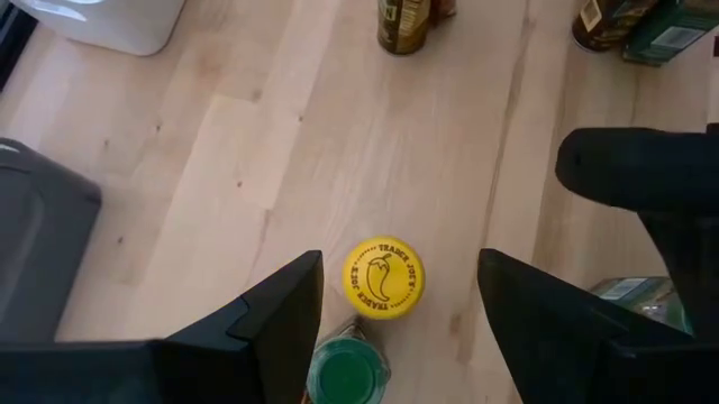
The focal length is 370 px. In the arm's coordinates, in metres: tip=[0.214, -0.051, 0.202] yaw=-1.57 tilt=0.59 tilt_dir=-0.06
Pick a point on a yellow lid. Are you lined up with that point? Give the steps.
Yellow lid: pixel (382, 278)
Where the gripper would land: (373, 281)
Error right in the picture: about 0.006 m
Error up in the picture: about 0.001 m
Picture right, in the arm's axes = (cos(yaw), sin(yaw)) = (cos(-1.57), sin(-1.57)) = (0.001, -1.000)
Picture up, in the arm's axes = (-sin(yaw), cos(yaw)) = (1.000, 0.001)
Move = error right * picture right + error up * picture up = 0.006 * (0.001, -1.000) + 0.001 * (1.000, 0.001) = (0.001, -0.006) m
Goal = tip + move = (0.214, -0.051) + (0.001, -0.006) = (0.215, -0.057) m
Length of the move = sqrt(0.001^2 + (-0.006)^2) = 0.006 m
Lined up (within 0.02 m)? 0.006 < 0.02, so yes
